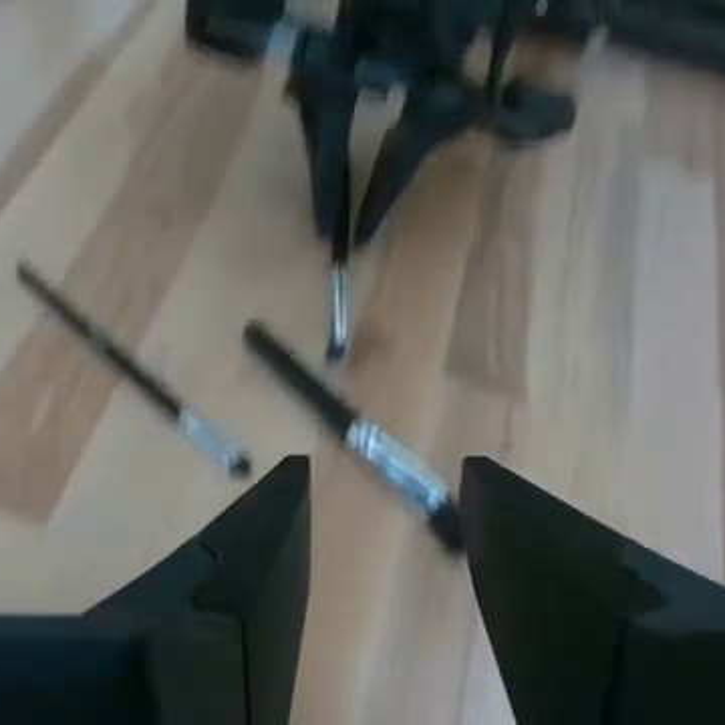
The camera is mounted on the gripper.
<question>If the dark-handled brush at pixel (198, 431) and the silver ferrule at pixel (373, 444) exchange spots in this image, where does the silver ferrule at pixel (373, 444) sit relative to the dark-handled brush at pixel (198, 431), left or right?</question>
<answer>left</answer>
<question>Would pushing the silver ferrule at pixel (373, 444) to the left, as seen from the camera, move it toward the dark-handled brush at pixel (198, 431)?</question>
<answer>yes</answer>
